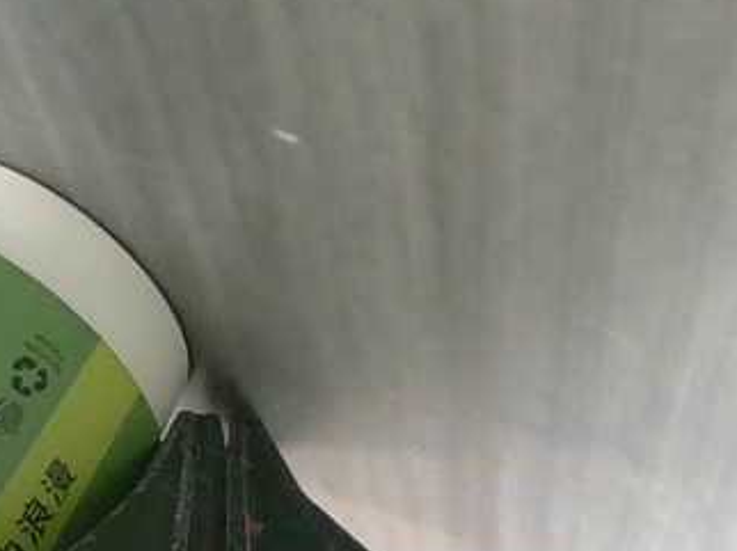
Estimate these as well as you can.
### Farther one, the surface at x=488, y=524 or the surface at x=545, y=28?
the surface at x=488, y=524

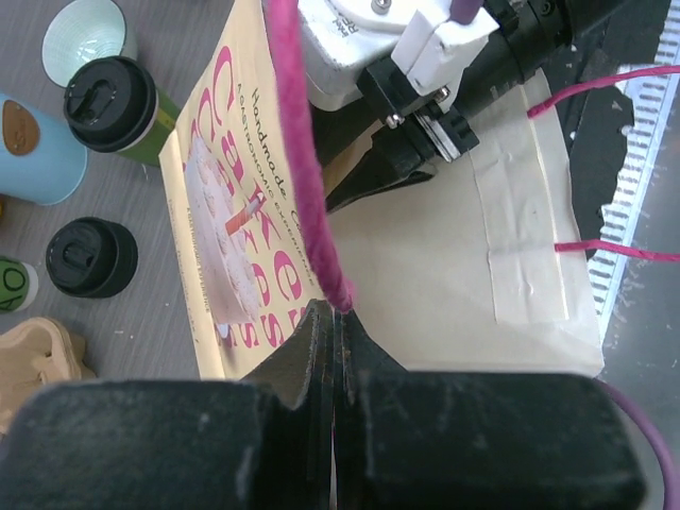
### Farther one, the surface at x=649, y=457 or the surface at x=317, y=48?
the surface at x=649, y=457

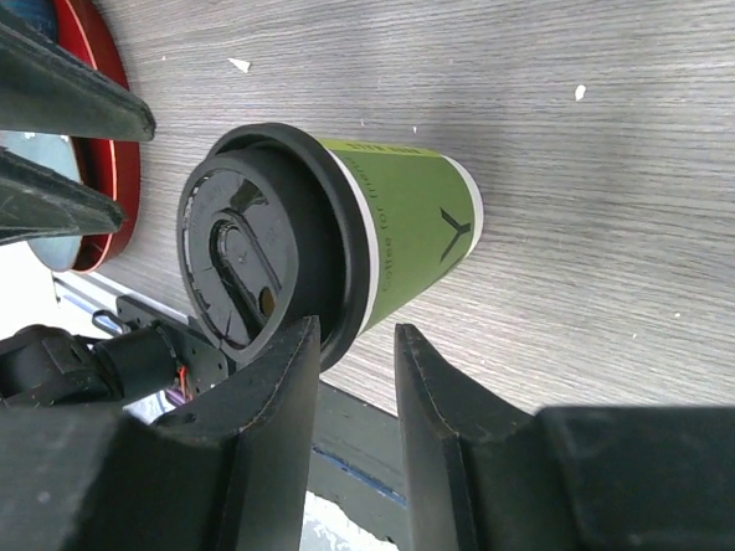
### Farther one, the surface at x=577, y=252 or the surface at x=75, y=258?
the surface at x=75, y=258

